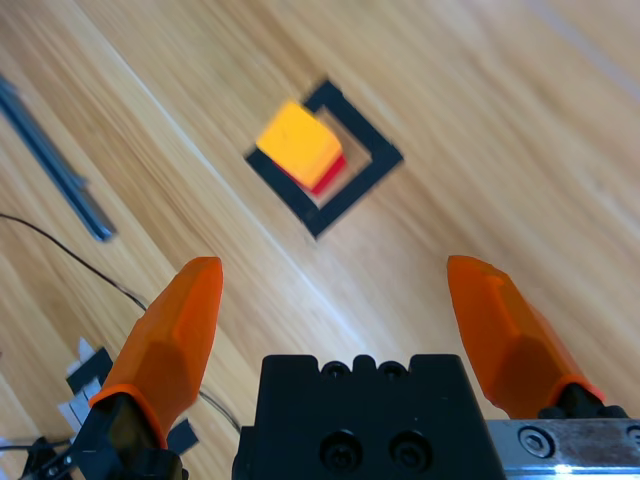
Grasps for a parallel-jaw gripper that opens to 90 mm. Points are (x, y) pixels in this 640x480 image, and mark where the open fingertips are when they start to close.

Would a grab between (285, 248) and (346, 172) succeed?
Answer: No

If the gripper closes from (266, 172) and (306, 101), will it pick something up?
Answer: Yes

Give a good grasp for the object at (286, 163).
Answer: [[275, 189], [336, 112]]

